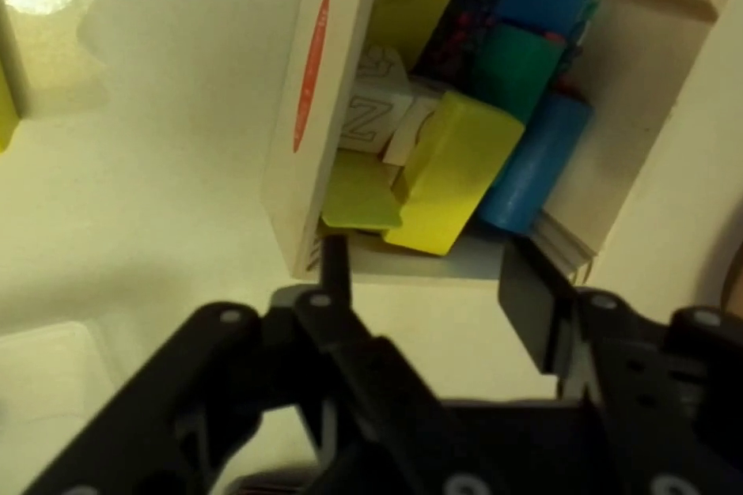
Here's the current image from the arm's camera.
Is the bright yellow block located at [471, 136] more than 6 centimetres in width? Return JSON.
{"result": false}
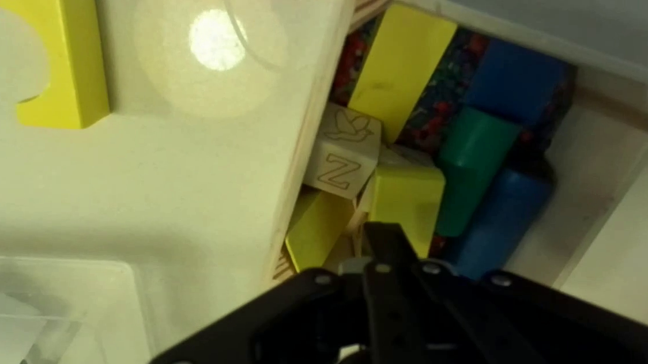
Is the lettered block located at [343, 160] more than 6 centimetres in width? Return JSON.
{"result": false}
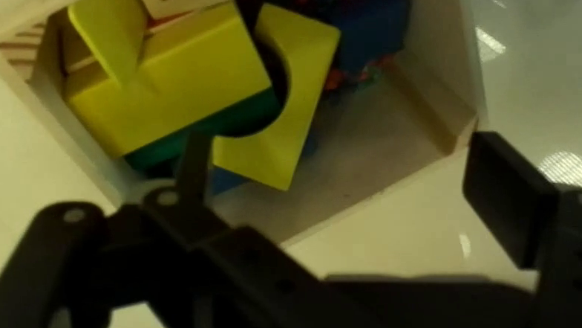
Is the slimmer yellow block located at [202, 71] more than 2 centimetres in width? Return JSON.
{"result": true}
